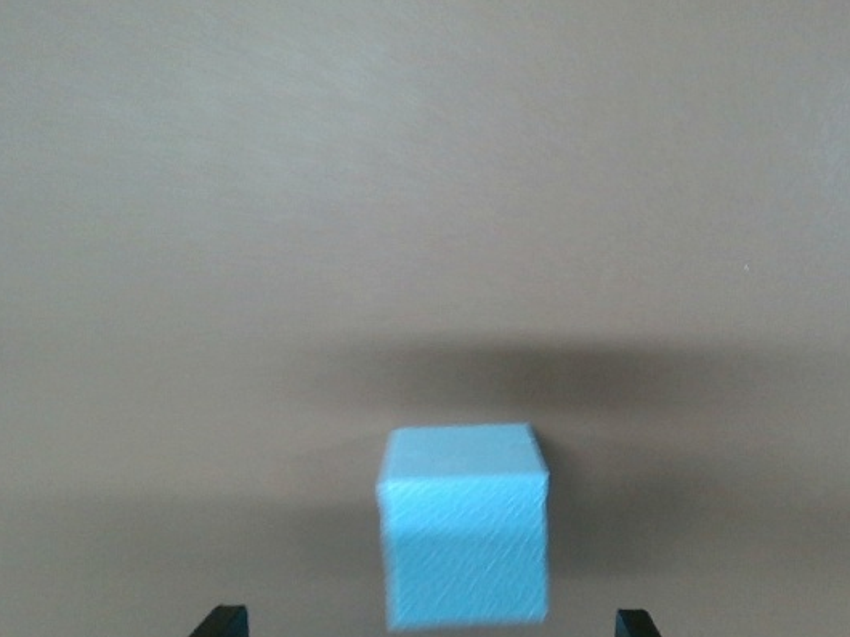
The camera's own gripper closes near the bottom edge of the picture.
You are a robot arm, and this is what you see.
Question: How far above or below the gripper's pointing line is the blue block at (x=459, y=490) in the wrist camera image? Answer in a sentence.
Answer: Go 2 centimeters up.

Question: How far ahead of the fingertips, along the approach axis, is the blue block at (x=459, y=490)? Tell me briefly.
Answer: 5 centimeters ahead.

